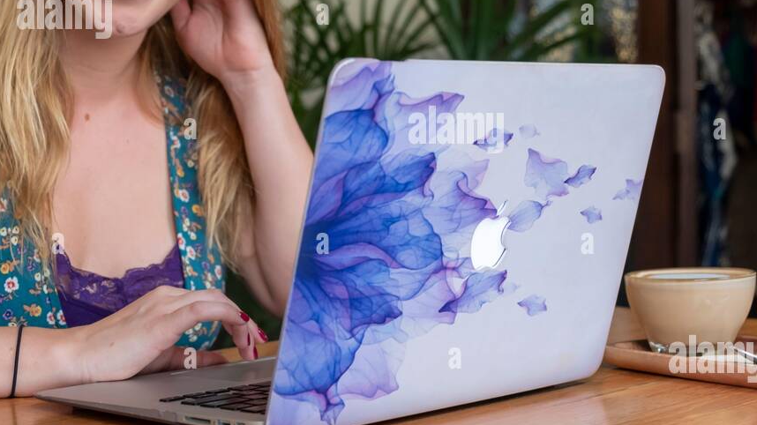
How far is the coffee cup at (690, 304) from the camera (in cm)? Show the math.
Opposite edges: (626, 294), (755, 294)
True size: about 11.5 cm
Size in the image = 755 - 626 = 129 px
Focal length: about 1280 px
Depth = focal length * true size / size in the image = 1280 * 11.5 / 129 = 114.1 cm
